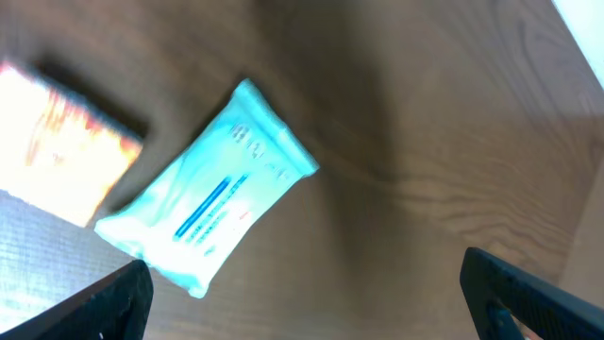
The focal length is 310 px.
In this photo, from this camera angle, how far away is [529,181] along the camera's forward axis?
0.463 metres

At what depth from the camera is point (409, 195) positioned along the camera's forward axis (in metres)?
0.333

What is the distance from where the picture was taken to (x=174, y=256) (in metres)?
0.198

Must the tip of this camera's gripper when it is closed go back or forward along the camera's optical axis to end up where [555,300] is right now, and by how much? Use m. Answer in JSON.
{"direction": "back", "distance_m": 0.033}

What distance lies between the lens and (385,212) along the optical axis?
320 mm

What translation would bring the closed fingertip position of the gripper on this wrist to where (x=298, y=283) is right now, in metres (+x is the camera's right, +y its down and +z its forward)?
(0.000, 0.070, 0.185)

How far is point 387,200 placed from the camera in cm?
31.9

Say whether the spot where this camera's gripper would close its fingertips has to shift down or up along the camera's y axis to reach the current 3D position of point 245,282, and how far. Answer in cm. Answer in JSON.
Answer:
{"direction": "down", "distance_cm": 6.0}

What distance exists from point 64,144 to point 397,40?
0.918 ft

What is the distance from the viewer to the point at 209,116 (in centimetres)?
21.9

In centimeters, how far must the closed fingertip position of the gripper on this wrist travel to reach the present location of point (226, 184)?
12.1

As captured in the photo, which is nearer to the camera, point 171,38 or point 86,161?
point 86,161

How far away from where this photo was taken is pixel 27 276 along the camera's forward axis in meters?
0.182

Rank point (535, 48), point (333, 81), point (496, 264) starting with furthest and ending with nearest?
1. point (535, 48)
2. point (333, 81)
3. point (496, 264)

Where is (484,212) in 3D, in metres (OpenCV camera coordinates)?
(0.252, 0.059, 0.413)

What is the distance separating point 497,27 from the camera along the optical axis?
369 mm

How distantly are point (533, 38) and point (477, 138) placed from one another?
0.559 ft

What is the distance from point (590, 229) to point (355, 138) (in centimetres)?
63.2

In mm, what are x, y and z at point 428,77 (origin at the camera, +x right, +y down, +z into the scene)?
(137, -96, 322)

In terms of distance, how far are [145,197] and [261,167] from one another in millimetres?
76

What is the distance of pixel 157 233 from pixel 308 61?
17.1 cm

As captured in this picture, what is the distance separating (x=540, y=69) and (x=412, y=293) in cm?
36.2

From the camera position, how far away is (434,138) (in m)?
0.340

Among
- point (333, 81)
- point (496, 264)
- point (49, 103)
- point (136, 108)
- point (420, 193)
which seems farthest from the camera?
point (420, 193)

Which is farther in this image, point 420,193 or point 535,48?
point 535,48

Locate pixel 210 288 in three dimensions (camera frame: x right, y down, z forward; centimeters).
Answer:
(-6.9, 9.4, 23.9)

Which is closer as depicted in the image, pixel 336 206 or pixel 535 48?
pixel 336 206
